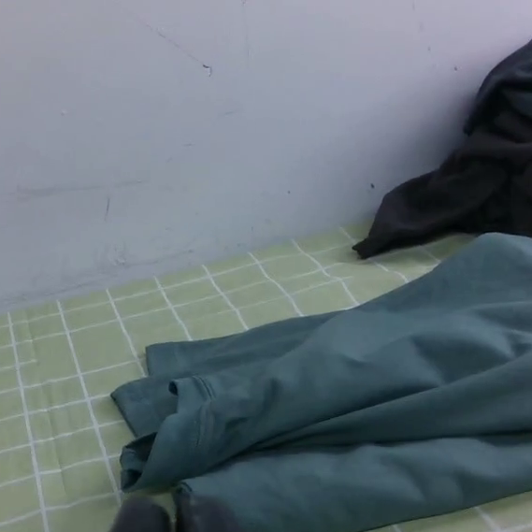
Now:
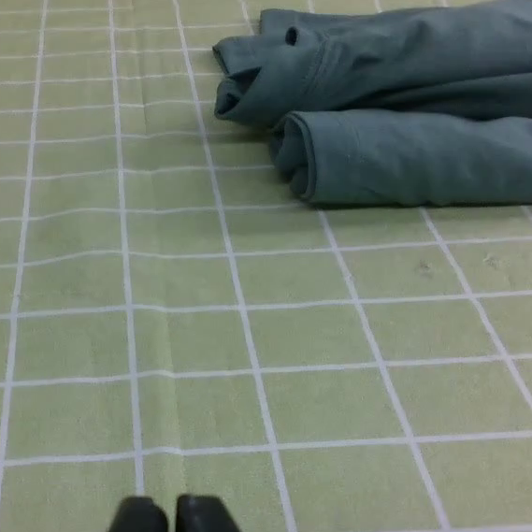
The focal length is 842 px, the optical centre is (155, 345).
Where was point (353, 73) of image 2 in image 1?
[228, 433]
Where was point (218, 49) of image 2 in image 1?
[115, 396]
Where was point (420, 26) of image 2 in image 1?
[272, 384]
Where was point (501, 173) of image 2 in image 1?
[367, 507]
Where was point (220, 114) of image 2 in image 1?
[126, 486]
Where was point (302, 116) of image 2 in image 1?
[191, 485]
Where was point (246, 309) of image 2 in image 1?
out of view
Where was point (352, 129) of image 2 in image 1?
[237, 495]
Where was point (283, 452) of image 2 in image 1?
out of view
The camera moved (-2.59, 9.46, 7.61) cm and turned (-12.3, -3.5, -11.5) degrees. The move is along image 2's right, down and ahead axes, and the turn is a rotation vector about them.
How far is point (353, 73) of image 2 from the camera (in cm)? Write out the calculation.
In image 1: (228, 433)
Lens distortion: small
Without the rotation = (228, 433) rotated by (12.3, 3.5, 11.5) degrees = (279, 271)
Shift in y = 271 - 73 = 198 px
Pixels from centre = 271 - 345 = -74 px
Depth = (focal length · move down - pixels from centre · move ahead) / shift = (842 · 9.46 - (-74) · 7.61) / 198 = (7965.32 - (-563.14)) / 198 = 8528.46 / 198 = 43.1 cm
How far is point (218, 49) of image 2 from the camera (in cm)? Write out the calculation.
In image 1: (115, 396)
Lens distortion: small
Without the rotation = (115, 396) rotated by (12.3, 3.5, 11.5) degrees = (175, 211)
Shift in y = 211 - 49 = 162 px
Pixels from centre = 211 - 345 = -134 px
Depth = (focal length · move down - pixels from centre · move ahead) / shift = (842 · 9.46 - (-134) · 7.61) / 162 = (7965.32 - (-1019.74)) / 162 = 8985.06 / 162 = 55.5 cm
